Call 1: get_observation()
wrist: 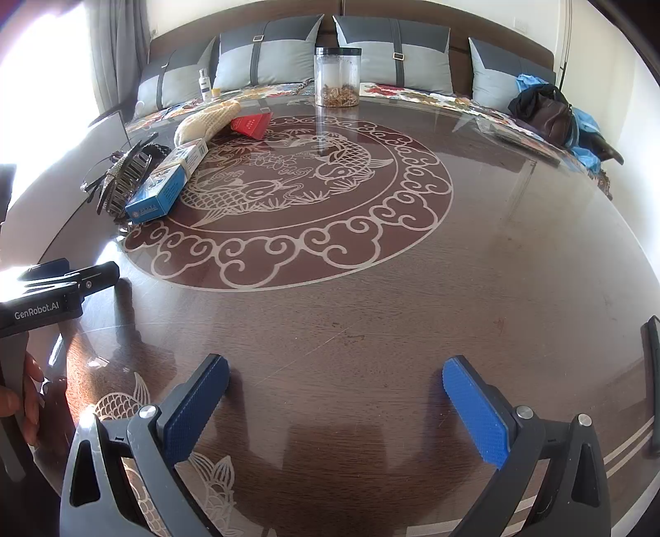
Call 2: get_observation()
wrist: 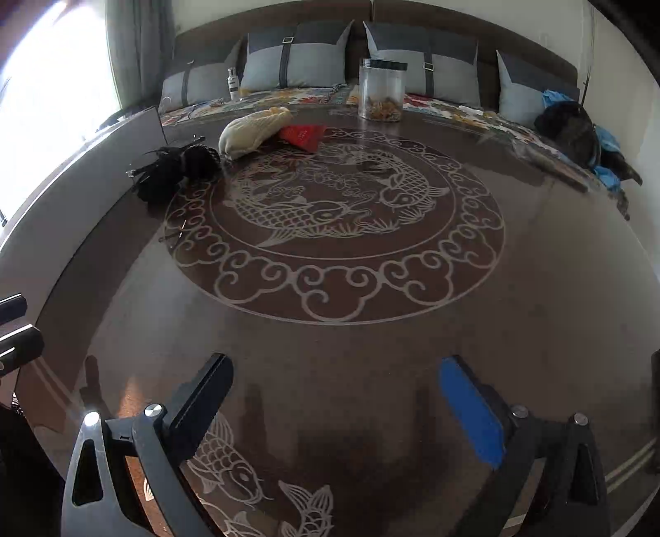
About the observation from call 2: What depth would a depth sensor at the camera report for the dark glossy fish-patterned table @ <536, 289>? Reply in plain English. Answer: The range from the camera to the dark glossy fish-patterned table @ <536, 289> is 160 millimetres.
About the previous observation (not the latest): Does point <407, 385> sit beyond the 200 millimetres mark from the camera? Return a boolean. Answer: false
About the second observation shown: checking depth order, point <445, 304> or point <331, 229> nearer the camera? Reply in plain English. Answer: From the camera's viewpoint, the closer of point <445, 304> and point <331, 229> is point <445, 304>.
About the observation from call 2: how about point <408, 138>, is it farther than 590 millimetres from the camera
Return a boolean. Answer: false
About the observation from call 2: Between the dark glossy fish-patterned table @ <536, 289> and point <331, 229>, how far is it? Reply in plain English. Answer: The actual distance between point <331, 229> and the dark glossy fish-patterned table @ <536, 289> is close to 179 millimetres.
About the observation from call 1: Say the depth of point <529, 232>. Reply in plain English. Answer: The depth of point <529, 232> is 179 millimetres.
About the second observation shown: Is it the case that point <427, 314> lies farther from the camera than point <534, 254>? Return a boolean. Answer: false
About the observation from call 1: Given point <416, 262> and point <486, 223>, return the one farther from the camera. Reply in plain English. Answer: Between point <416, 262> and point <486, 223>, the object deeper in the scene is point <486, 223>.
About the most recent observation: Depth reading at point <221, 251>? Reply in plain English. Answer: The image puts point <221, 251> at a depth of 186 millimetres.
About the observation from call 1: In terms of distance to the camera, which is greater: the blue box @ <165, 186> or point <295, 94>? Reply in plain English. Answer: Of the blue box @ <165, 186> and point <295, 94>, the camera is farther from point <295, 94>.
